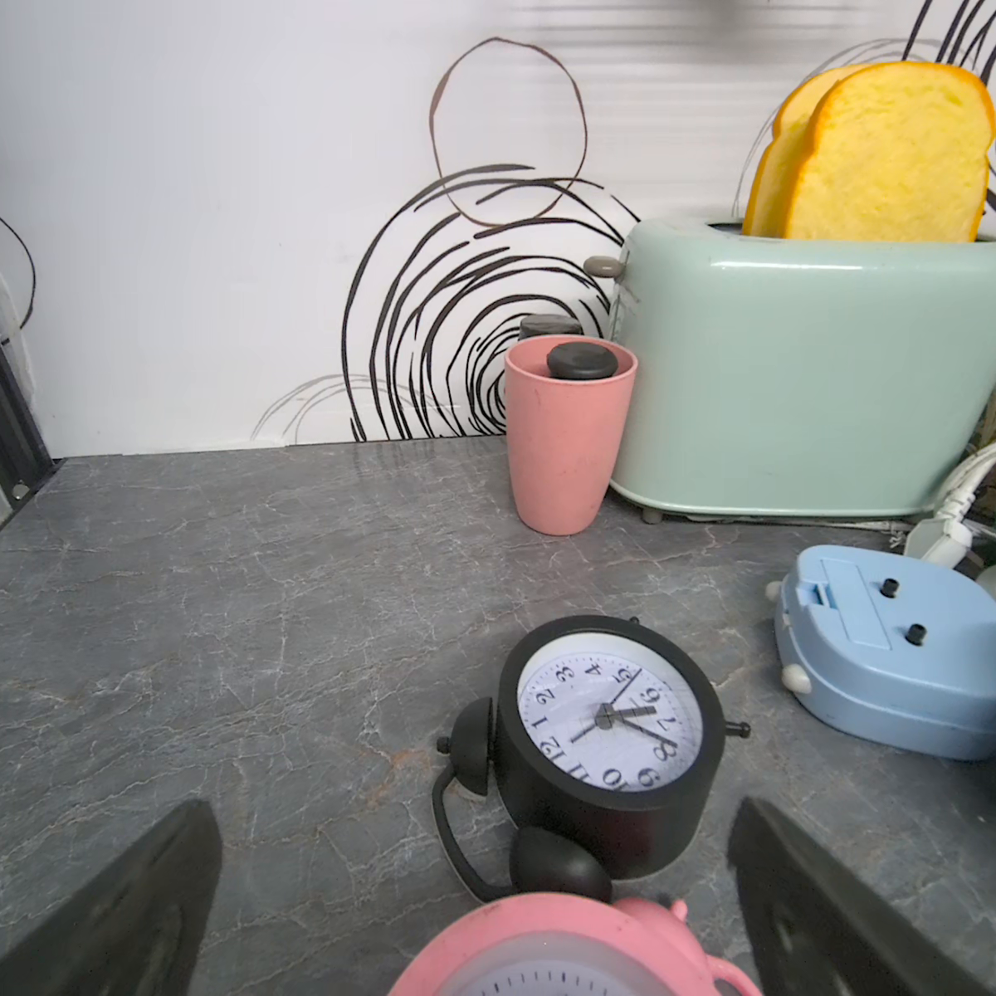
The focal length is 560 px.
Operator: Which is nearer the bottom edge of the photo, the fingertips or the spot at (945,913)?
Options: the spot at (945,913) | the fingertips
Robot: the spot at (945,913)
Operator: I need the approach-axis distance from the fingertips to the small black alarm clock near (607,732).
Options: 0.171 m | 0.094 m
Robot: 0.094 m
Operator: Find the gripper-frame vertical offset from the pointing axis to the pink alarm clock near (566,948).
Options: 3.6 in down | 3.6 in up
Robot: 3.6 in down
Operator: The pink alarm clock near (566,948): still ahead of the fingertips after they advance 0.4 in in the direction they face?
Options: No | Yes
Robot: Yes
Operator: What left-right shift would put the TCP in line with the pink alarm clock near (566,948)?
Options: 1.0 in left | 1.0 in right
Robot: 1.0 in right
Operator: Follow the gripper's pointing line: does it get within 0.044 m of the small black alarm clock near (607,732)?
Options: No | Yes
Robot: No
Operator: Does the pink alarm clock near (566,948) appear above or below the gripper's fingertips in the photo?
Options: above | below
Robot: below
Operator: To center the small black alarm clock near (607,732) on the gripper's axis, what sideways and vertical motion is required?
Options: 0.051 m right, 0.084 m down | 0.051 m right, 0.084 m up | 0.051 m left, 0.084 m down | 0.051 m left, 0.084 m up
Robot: 0.051 m right, 0.084 m down
